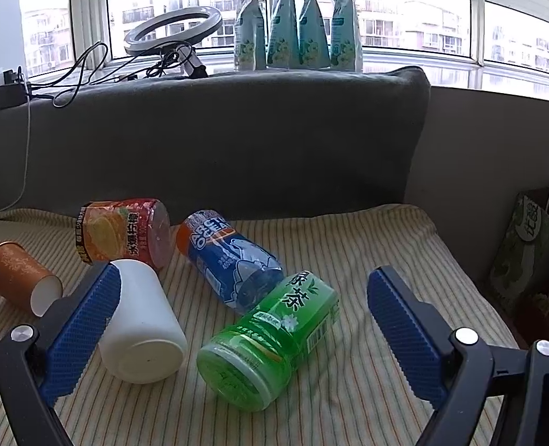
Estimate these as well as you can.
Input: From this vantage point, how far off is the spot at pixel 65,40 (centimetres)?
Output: That's 84.1 cm.
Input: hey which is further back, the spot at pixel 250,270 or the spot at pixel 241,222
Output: The spot at pixel 241,222 is deeper.
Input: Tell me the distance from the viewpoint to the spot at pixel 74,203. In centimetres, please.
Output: Close to 45.0 cm.
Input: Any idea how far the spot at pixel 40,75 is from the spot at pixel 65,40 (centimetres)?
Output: Somewhere around 20.2 cm.
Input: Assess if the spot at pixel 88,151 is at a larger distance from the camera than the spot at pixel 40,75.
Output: no
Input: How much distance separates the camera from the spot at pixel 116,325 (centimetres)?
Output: Roughly 20.6 cm.
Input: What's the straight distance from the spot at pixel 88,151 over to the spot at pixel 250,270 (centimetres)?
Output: Close to 32.3 cm.
